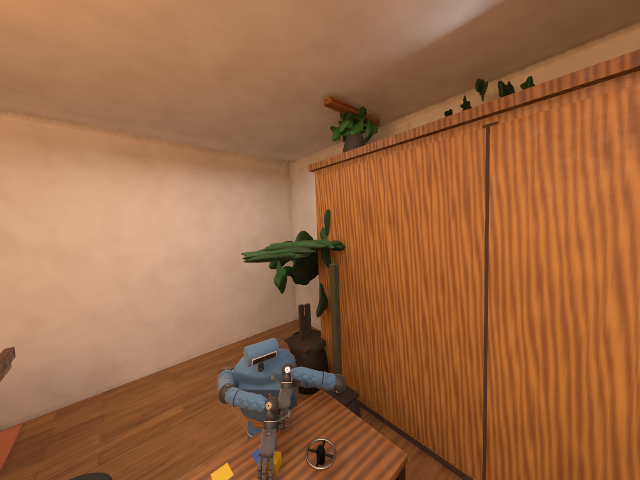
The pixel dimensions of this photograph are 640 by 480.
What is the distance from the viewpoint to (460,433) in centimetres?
163.2

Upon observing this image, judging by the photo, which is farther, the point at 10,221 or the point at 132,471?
the point at 10,221

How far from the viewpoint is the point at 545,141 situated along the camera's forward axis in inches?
47.53

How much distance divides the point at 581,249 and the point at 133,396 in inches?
163.30

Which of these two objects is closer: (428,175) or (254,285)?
(428,175)

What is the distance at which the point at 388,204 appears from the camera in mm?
1923

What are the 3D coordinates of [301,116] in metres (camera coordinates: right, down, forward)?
(-0.207, -1.380, 2.539)

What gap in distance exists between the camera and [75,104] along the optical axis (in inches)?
83.89

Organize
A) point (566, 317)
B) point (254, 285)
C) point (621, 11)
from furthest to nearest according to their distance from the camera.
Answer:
point (254, 285)
point (621, 11)
point (566, 317)

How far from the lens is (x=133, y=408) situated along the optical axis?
2.44m

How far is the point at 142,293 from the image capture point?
115.39 inches

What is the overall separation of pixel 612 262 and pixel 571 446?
3.324 feet

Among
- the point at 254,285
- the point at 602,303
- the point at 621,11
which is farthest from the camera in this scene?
the point at 254,285

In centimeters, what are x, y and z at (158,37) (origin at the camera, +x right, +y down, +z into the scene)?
(-101.5, -127.3, 142.9)

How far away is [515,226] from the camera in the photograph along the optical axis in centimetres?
132.3

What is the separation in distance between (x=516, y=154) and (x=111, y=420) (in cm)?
408.8

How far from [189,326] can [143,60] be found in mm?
3110

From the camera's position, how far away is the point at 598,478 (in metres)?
1.16

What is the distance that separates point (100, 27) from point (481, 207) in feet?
8.36

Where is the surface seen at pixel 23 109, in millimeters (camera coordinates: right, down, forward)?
(-2845, -1252, 2181)

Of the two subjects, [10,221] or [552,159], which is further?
[10,221]

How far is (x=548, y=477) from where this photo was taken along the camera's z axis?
1.30 metres

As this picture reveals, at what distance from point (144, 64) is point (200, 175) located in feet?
5.89
